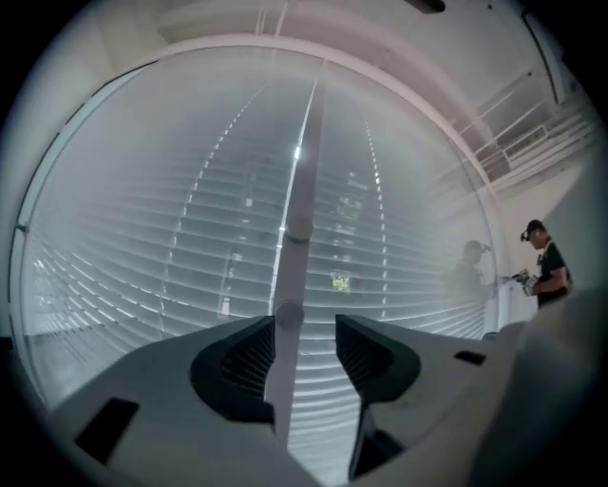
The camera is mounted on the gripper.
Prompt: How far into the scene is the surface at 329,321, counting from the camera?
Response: about 8 inches

